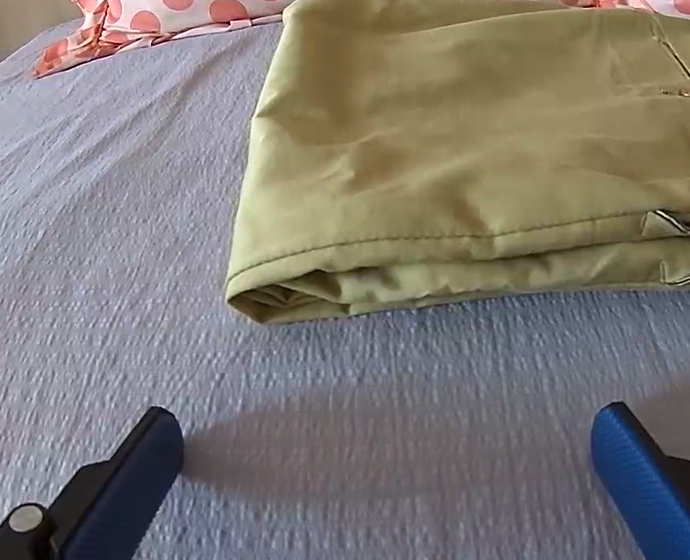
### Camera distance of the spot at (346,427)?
0.121 m

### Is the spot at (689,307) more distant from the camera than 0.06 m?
yes

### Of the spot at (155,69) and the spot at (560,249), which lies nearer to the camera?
the spot at (560,249)

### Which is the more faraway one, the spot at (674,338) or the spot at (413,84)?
the spot at (413,84)

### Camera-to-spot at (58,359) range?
0.141 m

